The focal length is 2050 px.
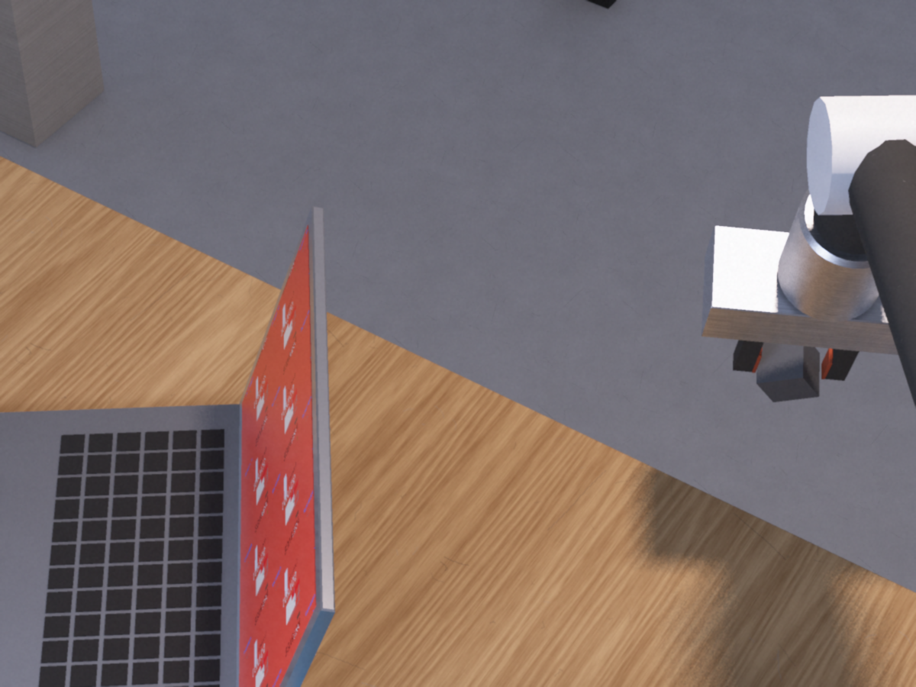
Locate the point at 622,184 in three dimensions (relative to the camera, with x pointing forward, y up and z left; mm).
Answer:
(2964, 230, -238)

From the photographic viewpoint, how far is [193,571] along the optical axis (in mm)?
1324

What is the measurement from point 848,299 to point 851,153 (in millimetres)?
143

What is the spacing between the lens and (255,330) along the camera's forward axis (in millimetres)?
1490

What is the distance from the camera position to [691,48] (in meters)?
3.183

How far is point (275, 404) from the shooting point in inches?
50.95

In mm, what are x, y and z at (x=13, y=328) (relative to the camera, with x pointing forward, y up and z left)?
(1486, 11, 323)

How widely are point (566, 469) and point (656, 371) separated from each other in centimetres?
132.1

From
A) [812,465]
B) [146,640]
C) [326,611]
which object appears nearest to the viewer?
[326,611]

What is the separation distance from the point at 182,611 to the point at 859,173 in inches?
20.42

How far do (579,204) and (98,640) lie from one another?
173.9 centimetres

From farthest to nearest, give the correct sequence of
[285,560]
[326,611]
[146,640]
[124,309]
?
[124,309] → [146,640] → [285,560] → [326,611]

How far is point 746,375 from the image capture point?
106.62 inches

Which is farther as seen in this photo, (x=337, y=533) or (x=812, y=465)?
(x=812, y=465)

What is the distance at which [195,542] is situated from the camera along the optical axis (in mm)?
1340

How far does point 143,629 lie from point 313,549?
219 mm

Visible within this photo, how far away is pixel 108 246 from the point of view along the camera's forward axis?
5.077 ft

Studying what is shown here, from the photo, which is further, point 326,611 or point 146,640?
point 146,640

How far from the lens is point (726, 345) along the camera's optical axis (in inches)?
108.11

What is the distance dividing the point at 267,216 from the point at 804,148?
798 mm

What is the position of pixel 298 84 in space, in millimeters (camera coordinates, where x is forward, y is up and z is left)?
(3106, 393, 241)

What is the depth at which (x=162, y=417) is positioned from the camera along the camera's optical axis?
1.414 m

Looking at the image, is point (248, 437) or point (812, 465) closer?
point (248, 437)
